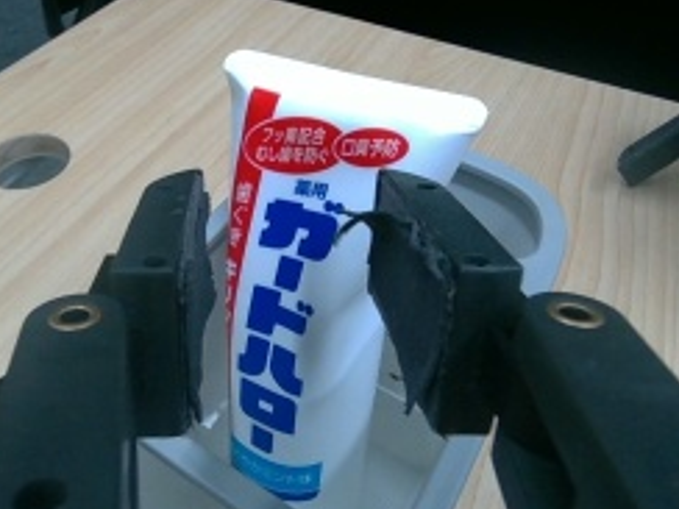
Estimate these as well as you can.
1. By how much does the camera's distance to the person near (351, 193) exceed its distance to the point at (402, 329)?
I don't see the person anywhere in the frame.
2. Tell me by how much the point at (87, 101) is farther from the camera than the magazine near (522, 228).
The camera can't see the magazine from here.
